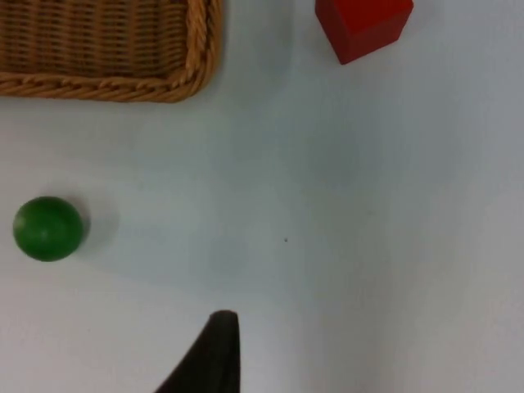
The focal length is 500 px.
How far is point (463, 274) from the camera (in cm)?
34.6
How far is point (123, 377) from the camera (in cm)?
34.0
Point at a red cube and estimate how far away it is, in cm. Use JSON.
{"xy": [363, 26], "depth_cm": 33.1}
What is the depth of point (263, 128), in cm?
36.7
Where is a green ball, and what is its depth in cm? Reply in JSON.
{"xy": [48, 228], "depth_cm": 32.0}
